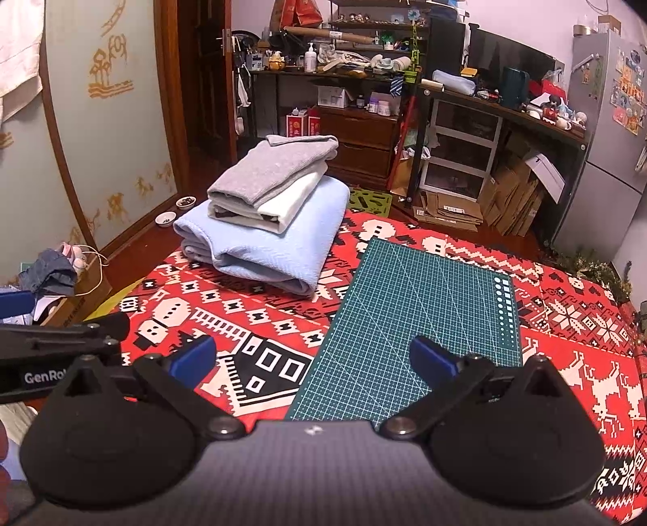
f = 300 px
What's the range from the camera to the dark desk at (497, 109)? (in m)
1.175
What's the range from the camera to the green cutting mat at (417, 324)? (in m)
0.424
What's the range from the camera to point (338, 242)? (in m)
0.577
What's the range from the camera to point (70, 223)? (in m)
1.013
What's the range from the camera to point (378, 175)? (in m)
1.778
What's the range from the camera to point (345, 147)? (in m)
1.781
